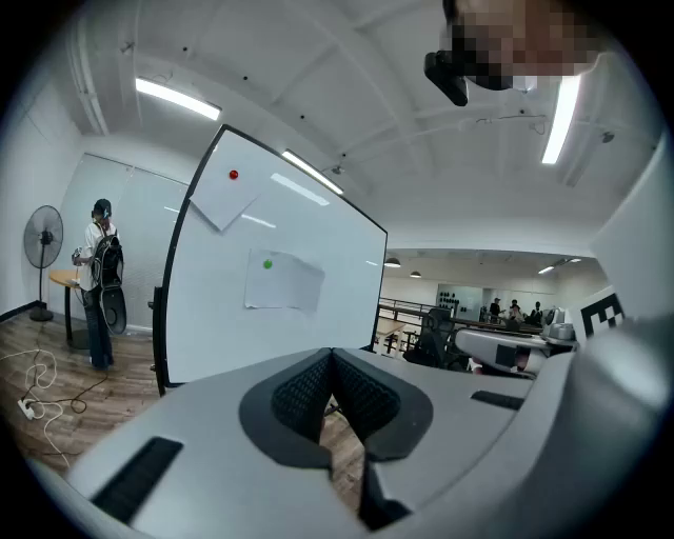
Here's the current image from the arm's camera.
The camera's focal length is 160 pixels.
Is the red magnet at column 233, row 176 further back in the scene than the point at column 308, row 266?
no
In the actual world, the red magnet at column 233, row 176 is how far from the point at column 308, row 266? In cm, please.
About 43.1 cm apart.
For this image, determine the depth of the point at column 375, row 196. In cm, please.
384.9 cm.
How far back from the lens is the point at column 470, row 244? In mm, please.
2575 mm from the camera.
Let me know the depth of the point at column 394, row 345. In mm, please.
2722 mm or so.
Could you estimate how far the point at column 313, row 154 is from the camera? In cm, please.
Around 264.4 cm.
